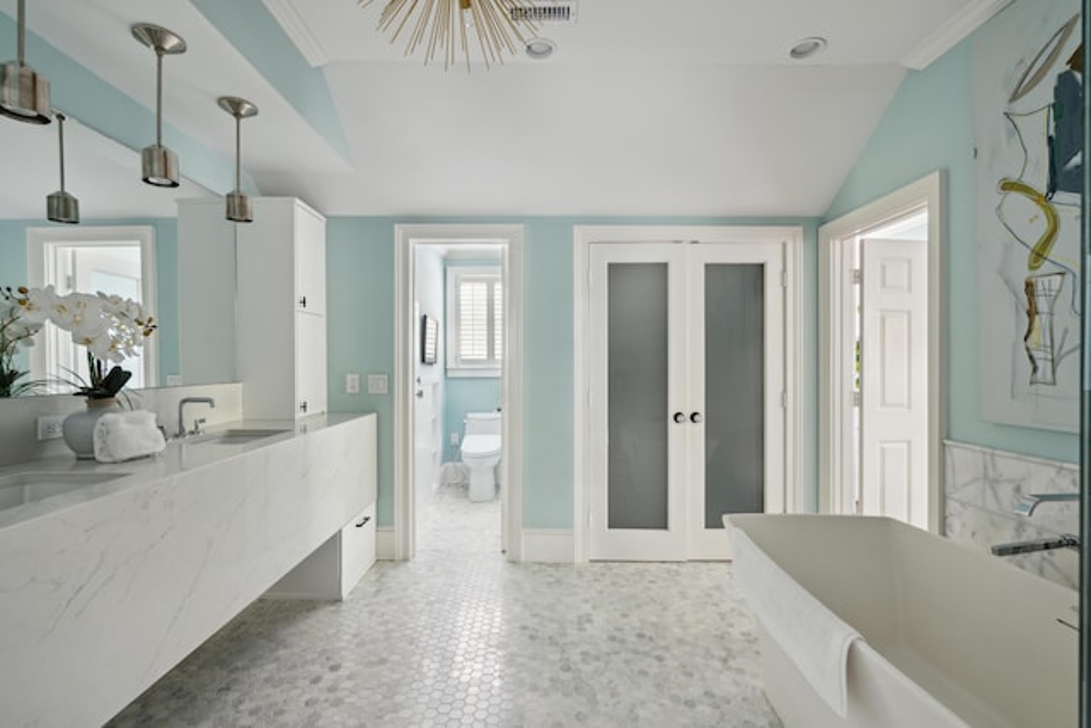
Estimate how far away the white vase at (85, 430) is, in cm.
146.8
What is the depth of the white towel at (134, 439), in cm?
143.2
